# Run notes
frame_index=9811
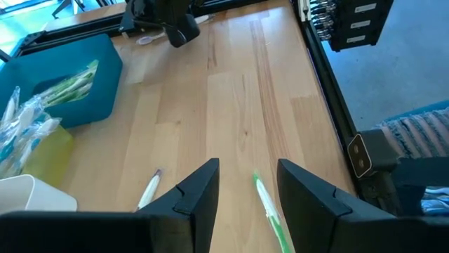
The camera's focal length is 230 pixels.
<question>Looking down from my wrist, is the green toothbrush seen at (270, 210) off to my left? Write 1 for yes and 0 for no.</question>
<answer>0</answer>
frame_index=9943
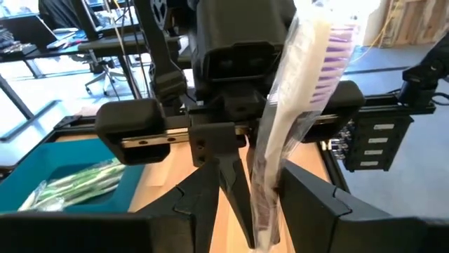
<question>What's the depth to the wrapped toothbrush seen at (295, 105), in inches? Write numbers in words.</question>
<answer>three inches</answer>
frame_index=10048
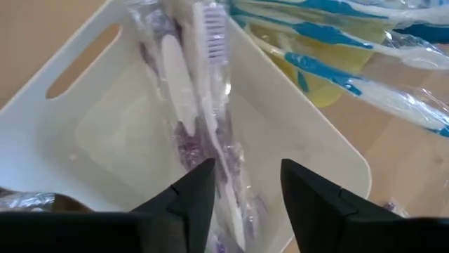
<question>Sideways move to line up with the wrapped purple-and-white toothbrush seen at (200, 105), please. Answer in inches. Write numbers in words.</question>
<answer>one inch to the left</answer>
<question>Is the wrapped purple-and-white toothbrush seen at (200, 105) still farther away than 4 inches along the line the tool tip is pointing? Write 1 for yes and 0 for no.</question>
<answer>0</answer>
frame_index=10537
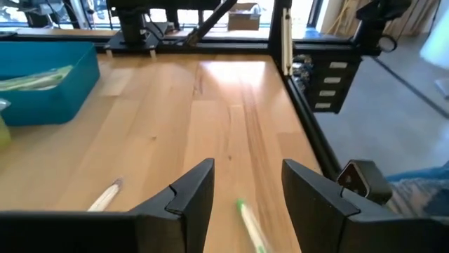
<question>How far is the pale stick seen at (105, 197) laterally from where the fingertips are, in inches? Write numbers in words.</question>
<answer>six inches to the left</answer>
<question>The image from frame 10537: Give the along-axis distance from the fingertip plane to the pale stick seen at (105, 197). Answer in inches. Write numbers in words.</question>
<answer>five inches</answer>
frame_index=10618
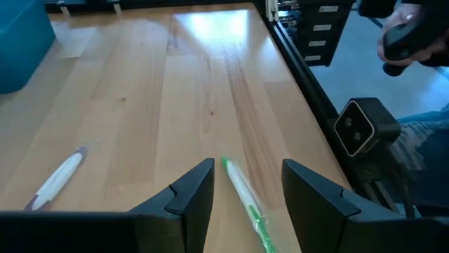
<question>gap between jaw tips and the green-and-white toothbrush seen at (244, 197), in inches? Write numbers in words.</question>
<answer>four inches</answer>
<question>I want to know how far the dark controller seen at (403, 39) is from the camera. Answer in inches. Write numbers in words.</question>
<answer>nine inches</answer>
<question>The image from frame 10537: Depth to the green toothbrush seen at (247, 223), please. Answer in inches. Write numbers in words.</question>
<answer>ten inches</answer>
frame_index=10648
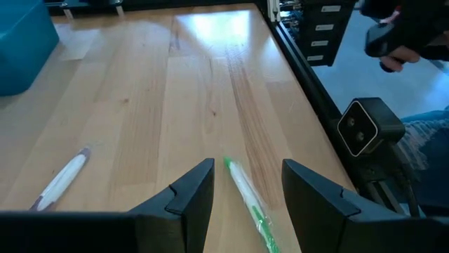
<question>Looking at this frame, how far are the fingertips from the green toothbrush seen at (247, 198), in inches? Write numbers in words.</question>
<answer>four inches</answer>
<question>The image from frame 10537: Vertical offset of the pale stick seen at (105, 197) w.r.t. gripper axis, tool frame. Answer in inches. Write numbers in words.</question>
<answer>four inches down</answer>
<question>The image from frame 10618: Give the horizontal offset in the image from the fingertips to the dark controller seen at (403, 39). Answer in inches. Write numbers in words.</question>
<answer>seven inches to the right</answer>
